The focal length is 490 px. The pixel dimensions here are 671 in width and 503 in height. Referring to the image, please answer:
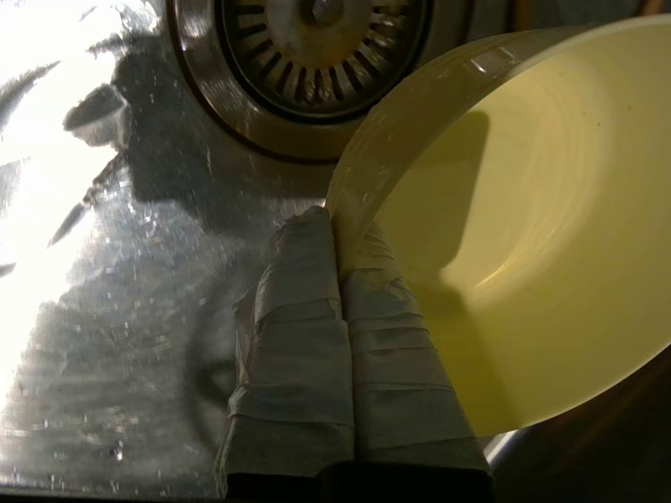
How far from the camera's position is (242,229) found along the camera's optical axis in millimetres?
213

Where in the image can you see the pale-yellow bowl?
(562,211)

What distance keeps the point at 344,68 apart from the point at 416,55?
0.029 m

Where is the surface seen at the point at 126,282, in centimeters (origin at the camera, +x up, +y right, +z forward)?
(-1.4, -9.1, 20.2)

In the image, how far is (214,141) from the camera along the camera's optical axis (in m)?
0.194

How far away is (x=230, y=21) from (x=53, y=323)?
0.470ft

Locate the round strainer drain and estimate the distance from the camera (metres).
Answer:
(320, 52), 0.190 metres

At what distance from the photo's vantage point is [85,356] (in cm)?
20.8

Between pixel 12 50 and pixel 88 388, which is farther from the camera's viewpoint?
pixel 88 388

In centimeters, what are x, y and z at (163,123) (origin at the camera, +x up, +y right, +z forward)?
(5.0, -6.7, 18.3)

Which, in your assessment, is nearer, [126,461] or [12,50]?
[12,50]

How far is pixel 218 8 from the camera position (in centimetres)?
17.0

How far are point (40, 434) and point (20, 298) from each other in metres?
0.072

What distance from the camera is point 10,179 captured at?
170 mm

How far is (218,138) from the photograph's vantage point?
19.4cm

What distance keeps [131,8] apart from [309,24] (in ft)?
0.214

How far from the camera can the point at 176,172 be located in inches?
7.58

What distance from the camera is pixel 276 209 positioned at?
21.5 centimetres
